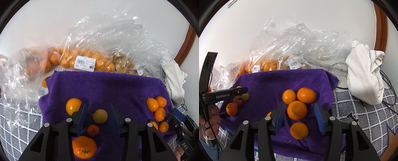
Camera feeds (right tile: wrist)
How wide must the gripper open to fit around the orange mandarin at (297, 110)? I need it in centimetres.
approximately 3.9 cm

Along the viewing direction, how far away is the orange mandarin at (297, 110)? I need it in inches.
approximately 5.4 in

